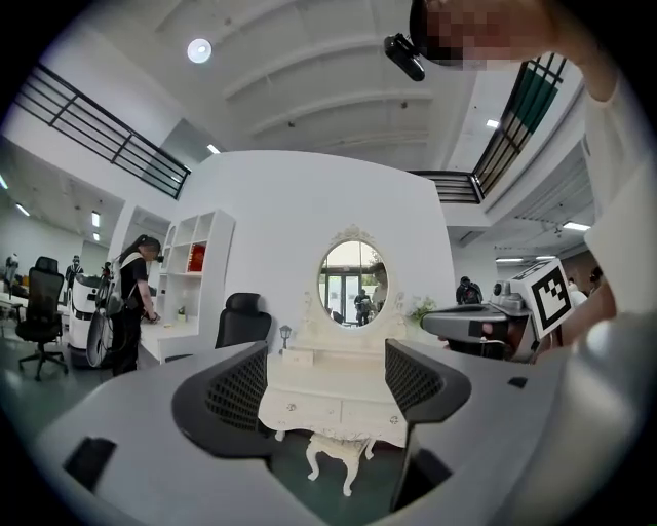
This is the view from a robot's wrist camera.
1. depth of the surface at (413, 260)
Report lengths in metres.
0.950
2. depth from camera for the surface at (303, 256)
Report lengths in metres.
1.143
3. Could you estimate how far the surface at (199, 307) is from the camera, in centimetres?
100.4
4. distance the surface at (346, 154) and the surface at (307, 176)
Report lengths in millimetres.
3207
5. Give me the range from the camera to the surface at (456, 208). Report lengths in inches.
70.5
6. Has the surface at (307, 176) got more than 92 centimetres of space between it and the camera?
yes
